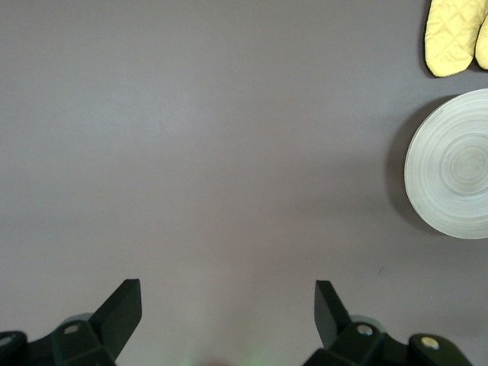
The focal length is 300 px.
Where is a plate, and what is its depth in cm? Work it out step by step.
Position in the image: (446, 163)
Edge pixels: (446, 103), (446, 233)
Size in pixels = 233 − 103 = 130 px
Physical size ≈ 26.2 cm
Depth = focal length × physical size / size in pixels = 300 × 26.2 / 130 = 60.5 cm
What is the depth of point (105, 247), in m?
0.65
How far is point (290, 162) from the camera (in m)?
0.62
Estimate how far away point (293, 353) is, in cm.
70.0
